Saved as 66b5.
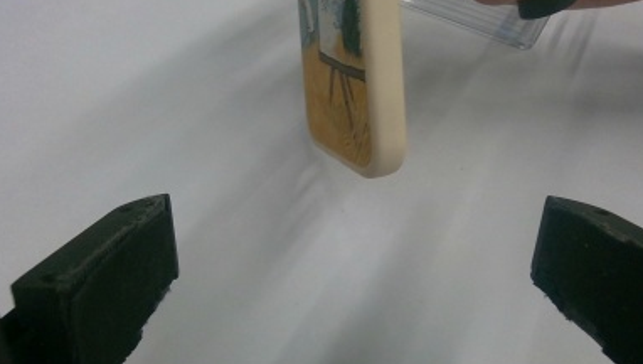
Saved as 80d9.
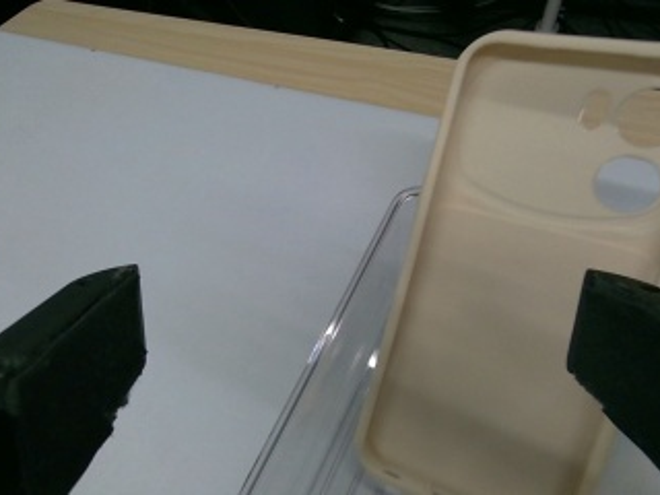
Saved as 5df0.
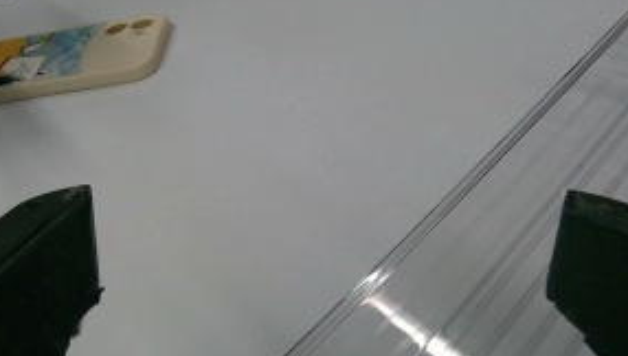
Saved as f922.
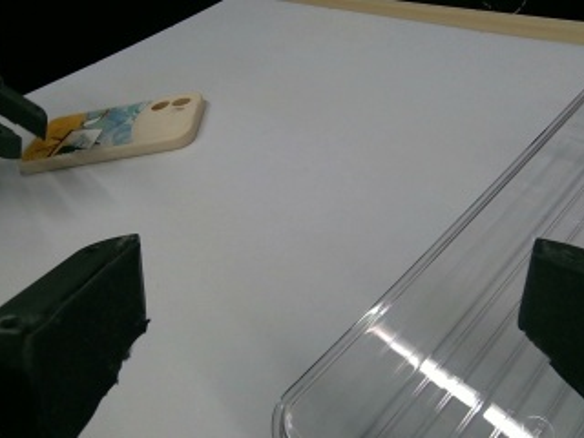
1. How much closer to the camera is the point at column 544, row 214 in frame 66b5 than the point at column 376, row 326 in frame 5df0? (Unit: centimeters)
10.0 centimetres.
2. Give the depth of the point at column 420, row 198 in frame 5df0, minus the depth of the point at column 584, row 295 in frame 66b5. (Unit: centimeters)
14.7 centimetres.
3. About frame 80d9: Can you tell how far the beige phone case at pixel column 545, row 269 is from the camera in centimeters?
Around 16.0 centimetres.
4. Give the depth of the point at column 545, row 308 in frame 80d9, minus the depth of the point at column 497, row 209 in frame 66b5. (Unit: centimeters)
-3.4 centimetres.
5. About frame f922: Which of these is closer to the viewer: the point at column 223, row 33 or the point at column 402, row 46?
The point at column 402, row 46.
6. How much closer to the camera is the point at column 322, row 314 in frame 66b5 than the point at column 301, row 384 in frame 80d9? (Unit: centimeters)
5.3 centimetres.
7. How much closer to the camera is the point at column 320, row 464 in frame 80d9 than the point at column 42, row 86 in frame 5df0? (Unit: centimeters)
13.6 centimetres.
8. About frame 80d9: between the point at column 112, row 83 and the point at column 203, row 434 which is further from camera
The point at column 112, row 83.
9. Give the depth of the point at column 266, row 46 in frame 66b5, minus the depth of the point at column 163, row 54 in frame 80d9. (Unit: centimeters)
-12.2 centimetres.
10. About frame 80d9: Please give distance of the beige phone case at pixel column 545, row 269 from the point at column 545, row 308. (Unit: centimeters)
Around 1.4 centimetres.
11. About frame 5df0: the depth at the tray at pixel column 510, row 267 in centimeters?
Around 19.5 centimetres.
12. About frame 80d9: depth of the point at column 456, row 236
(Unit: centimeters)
Around 16.8 centimetres.
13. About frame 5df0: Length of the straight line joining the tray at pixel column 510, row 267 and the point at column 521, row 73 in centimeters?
Around 12.2 centimetres.
